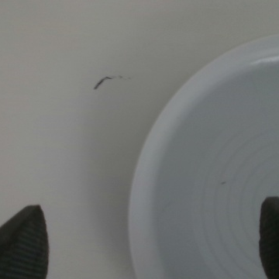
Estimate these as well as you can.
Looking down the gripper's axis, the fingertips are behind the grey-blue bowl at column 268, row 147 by 8 centimetres.
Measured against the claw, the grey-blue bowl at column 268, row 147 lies right.
